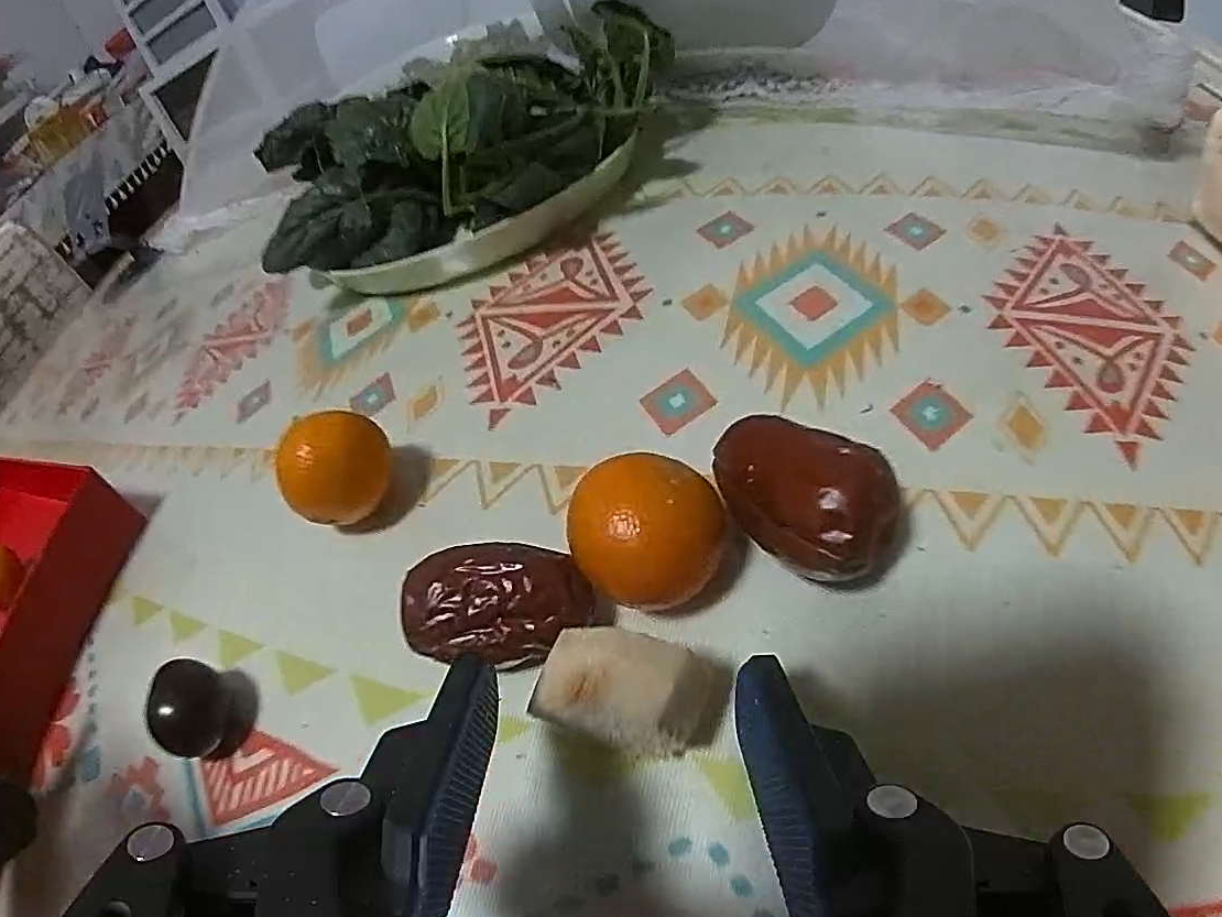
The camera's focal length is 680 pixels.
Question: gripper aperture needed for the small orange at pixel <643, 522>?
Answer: About 3.3cm.

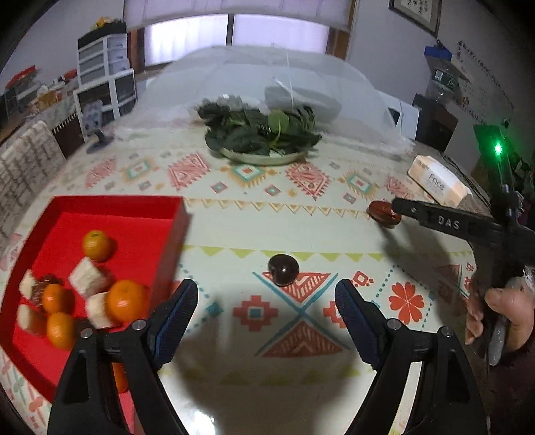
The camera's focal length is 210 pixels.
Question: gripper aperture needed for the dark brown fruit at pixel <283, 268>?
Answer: About 2.6cm.

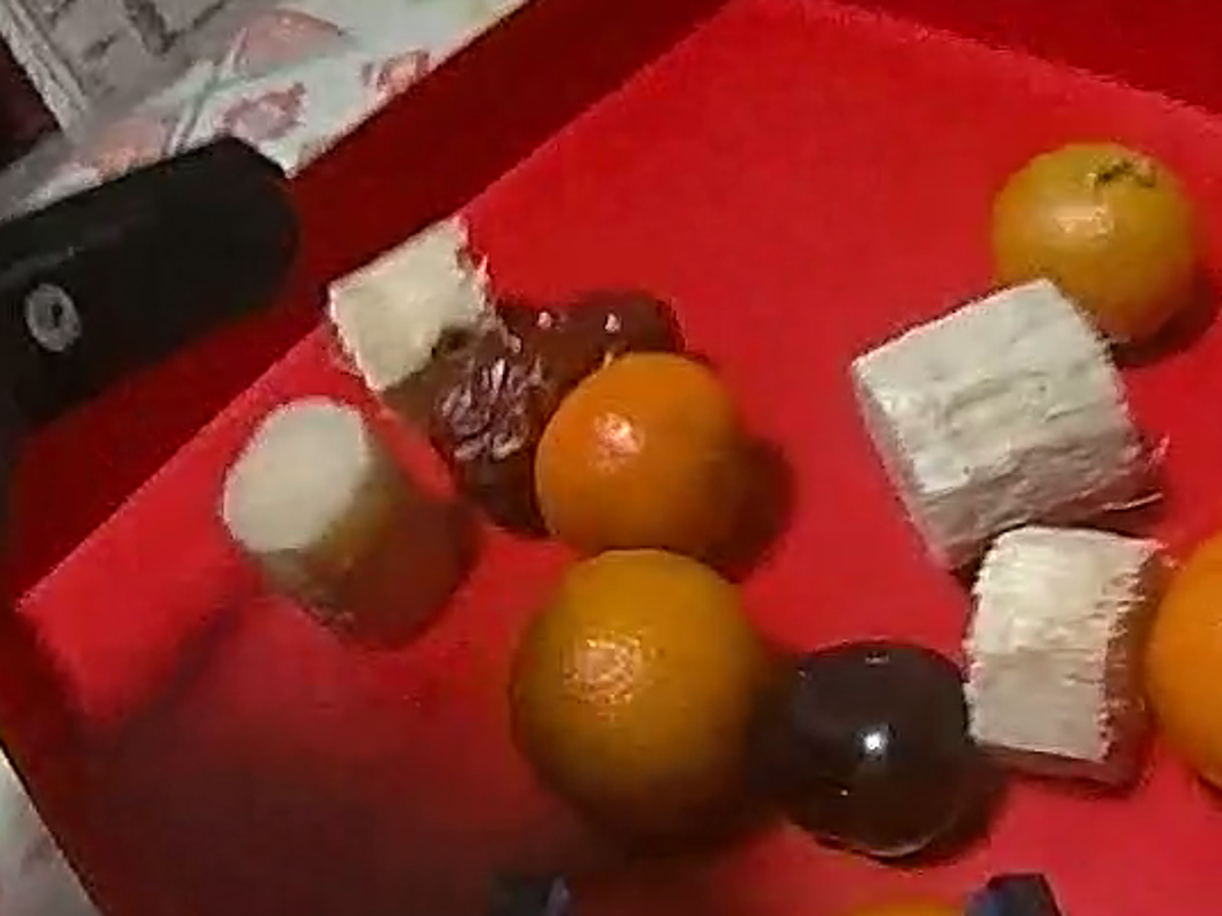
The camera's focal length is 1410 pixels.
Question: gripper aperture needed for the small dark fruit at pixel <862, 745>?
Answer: About 2.7cm.

